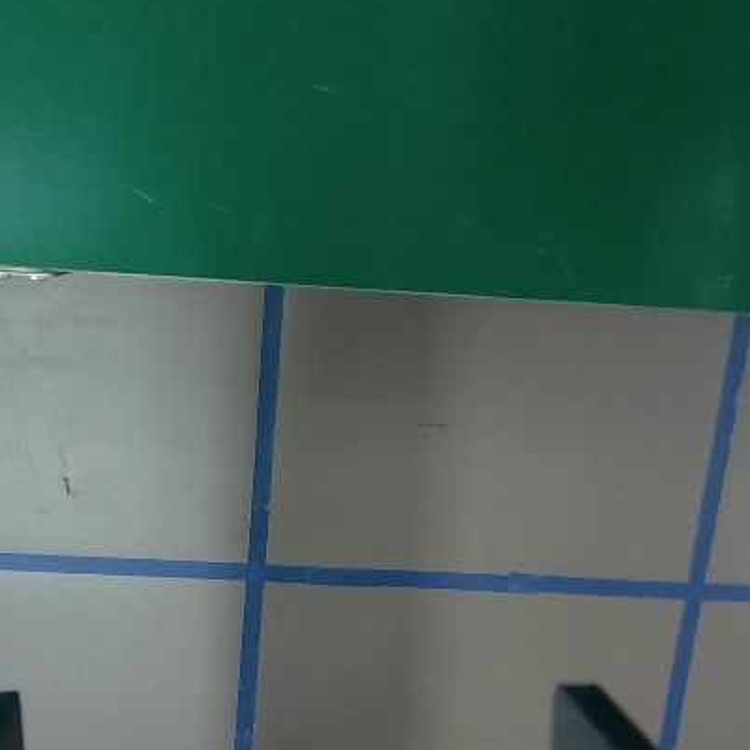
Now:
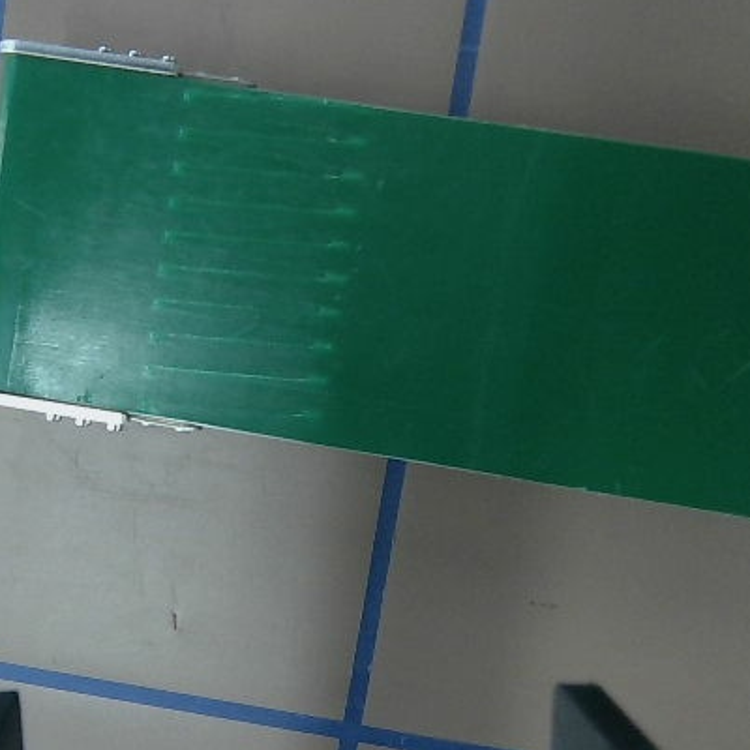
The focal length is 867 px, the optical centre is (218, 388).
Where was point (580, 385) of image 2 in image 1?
[441, 185]
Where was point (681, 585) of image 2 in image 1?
[565, 390]
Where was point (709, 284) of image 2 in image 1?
[564, 65]
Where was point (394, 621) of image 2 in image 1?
[288, 458]
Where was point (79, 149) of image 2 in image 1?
out of view
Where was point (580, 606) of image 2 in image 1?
[469, 422]
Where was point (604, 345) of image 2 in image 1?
[463, 141]
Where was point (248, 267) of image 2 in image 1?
[85, 91]
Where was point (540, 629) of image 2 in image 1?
[432, 449]
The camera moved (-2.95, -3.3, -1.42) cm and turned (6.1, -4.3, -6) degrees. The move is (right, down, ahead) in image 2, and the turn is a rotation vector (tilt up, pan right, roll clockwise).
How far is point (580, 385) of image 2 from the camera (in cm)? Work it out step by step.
In image 1: (441, 185)
Lens distortion: small
Without the rotation = (441, 185) rotated by (-6.1, 4.3, 6) degrees = (523, 304)
Parallax in y = 304 - 385 = -81 px
Pixels from centre = 304 - 388 = -84 px
Depth = (focal length × move down - pixels from centre × move ahead) / parallax = (867 × (-3.3) - (-84) × (-1.42)) / (-81) = (-2861.1 - 119.28) / (-81) = -2980.38 / (-81) = 36.8 cm
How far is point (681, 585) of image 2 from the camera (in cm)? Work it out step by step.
In image 1: (565, 390)
Lens distortion: small
Without the rotation = (565, 390) rotated by (-6.1, 4.3, 6) degrees = (639, 526)
Parallax in y = 526 - 585 = -59 px
Pixels from centre = 526 - 388 = 138 px
Depth = (focal length × move down - pixels from centre × move ahead) / parallax = (867 × (-3.3) - 138 × (-1.42)) / (-59) = (-2861.1 - (-195.96)) / (-59) = -2665.14 / (-59) = 45.2 cm
